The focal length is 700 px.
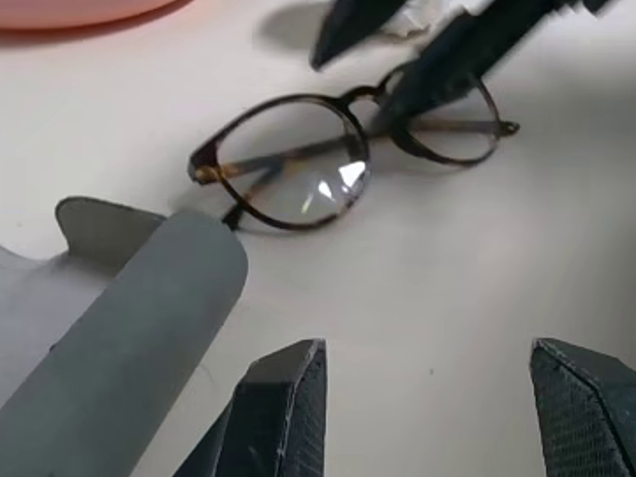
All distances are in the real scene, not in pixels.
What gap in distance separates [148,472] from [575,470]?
0.109 meters

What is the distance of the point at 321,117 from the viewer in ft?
0.945

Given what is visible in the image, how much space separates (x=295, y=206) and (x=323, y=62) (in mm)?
58

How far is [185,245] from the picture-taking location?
0.180 meters

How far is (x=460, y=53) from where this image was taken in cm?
22.8

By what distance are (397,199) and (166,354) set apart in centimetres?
10.8

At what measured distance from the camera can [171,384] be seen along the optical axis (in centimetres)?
16.6

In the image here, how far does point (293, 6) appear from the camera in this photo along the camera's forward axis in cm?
40.3

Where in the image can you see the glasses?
(332, 166)

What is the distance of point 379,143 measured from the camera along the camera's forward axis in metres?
0.271

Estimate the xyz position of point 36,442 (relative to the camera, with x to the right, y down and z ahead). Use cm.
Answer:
(-5.4, 3.9, 13.3)

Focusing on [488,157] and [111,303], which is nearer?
[111,303]

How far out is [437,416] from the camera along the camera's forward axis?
6.50 inches

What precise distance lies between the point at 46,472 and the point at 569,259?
0.518 feet

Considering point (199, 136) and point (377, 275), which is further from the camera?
point (199, 136)

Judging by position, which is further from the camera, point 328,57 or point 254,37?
point 254,37

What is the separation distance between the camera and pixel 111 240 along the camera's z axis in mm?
207

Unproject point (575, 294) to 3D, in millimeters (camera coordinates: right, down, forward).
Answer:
(76, 17, 200)
